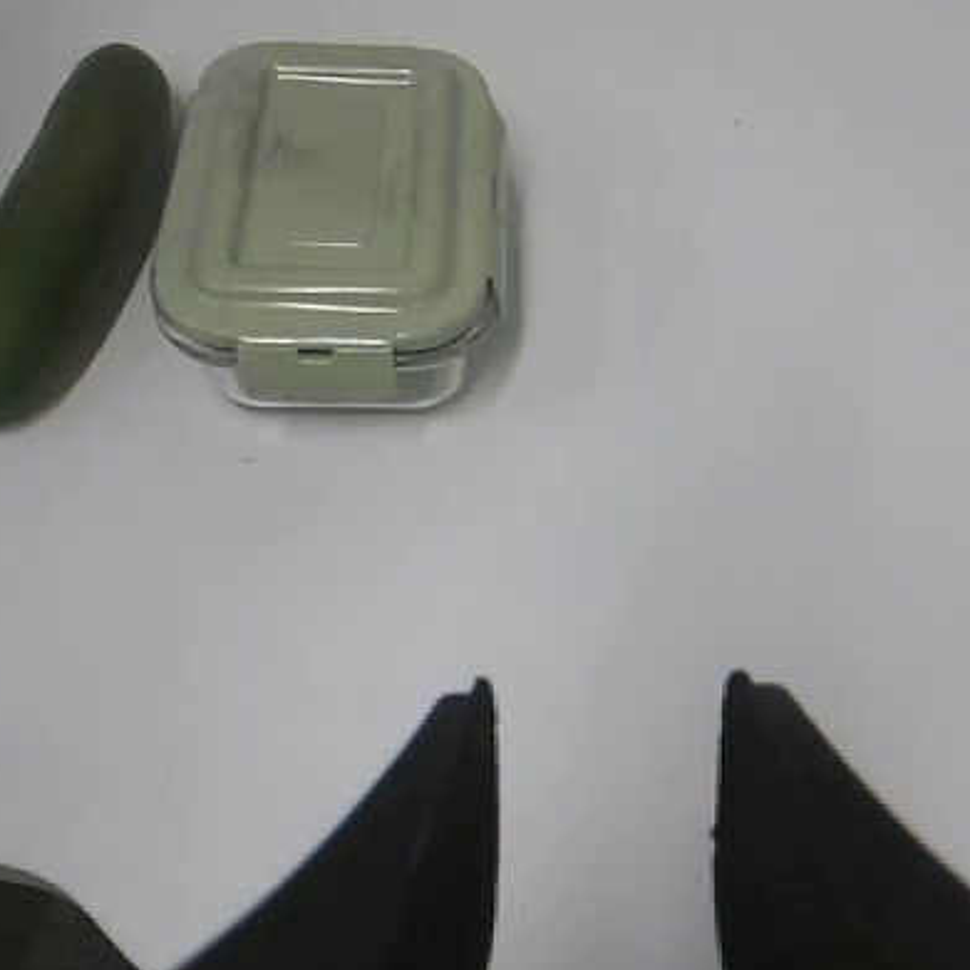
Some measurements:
Hey, if I nudge the gripper 0.5 m forward, are the fingertips going to end up short of the lunch box at <328, 217>? Reply YES or NO. -> NO.
Is the lunch box at <328, 217> left or right of the fingertips from this viewpoint? -> Left.
